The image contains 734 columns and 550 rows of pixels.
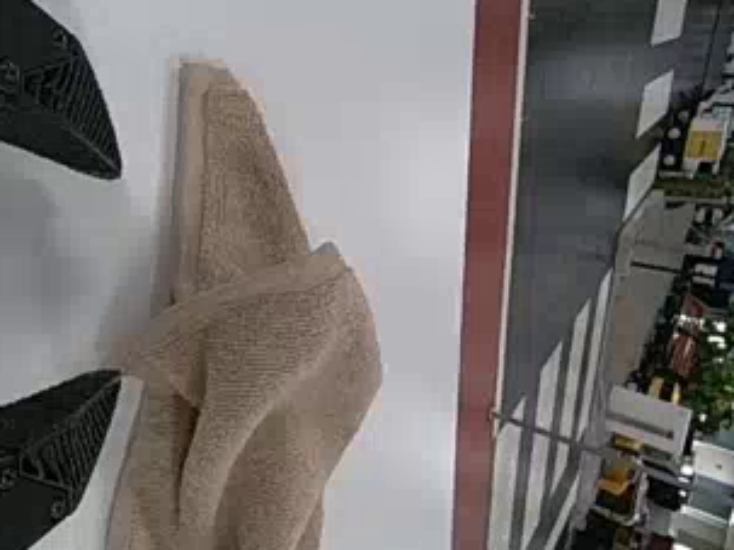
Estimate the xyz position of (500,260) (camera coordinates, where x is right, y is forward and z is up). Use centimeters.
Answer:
(75.8, 311.9, 8.4)

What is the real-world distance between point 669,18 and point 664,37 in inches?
8.77

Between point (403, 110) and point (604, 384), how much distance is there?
7.834 meters

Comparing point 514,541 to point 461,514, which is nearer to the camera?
point 461,514

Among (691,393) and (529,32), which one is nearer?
(529,32)

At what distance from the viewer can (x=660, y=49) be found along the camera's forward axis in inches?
242.67

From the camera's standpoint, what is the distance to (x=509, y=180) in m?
2.982

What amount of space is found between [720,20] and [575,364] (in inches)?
343.77

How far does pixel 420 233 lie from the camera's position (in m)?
0.446

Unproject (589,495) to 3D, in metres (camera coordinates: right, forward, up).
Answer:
(3.365, 8.331, -3.361)

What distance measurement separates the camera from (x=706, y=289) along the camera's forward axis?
1296.1 cm

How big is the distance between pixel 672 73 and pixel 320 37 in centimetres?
839.7

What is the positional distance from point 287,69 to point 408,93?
12.1 centimetres

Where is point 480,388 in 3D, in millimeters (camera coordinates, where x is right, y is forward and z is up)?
(689, 3311, -700)

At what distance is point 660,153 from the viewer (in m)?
7.909

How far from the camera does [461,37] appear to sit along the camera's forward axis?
429 mm

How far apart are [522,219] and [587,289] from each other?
2.607 m

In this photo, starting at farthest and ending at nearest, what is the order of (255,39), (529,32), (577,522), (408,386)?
(577,522) → (529,32) → (408,386) → (255,39)

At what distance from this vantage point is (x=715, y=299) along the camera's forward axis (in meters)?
12.903

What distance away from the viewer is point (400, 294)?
440 mm

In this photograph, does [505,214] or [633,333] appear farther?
[633,333]

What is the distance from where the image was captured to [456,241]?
500 millimetres

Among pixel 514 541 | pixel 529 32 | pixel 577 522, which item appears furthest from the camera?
pixel 577 522
